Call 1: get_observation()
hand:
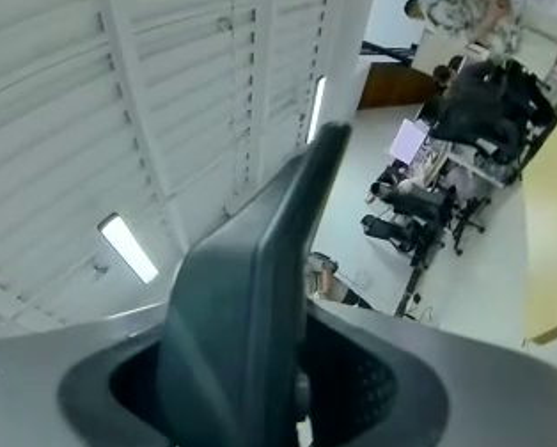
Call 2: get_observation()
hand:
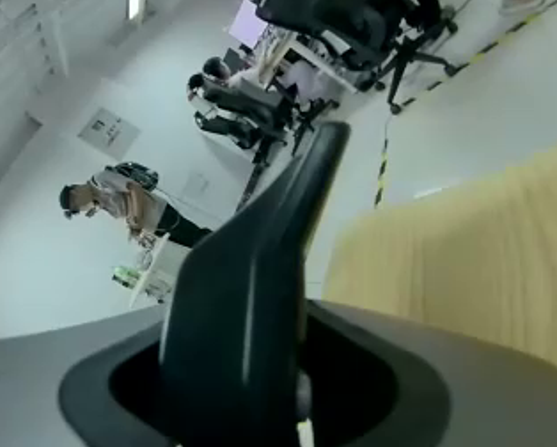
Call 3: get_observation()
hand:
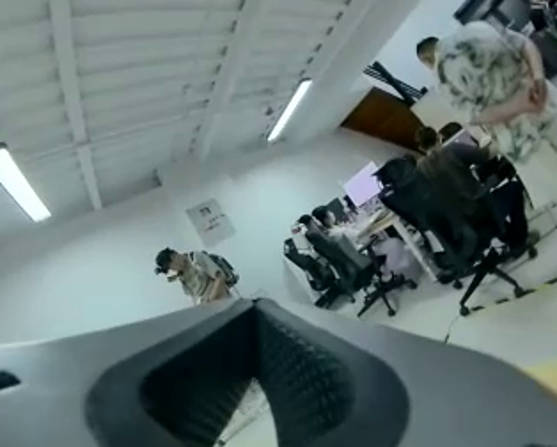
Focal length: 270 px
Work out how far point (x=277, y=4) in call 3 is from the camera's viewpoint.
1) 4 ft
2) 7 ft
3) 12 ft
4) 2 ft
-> 2) 7 ft
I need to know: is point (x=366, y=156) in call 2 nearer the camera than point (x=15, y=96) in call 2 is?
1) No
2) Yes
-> 2) Yes
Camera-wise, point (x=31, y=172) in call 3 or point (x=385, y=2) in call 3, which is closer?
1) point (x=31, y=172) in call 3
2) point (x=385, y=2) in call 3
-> 1) point (x=31, y=172) in call 3
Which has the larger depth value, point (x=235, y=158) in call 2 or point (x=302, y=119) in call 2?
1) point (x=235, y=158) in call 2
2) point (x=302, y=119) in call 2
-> 1) point (x=235, y=158) in call 2
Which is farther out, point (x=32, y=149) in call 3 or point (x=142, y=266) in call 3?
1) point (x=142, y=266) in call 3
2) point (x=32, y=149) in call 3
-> 1) point (x=142, y=266) in call 3
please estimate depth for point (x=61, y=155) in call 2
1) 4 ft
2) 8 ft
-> 2) 8 ft
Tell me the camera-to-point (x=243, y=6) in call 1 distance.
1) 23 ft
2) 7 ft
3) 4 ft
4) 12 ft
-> 2) 7 ft
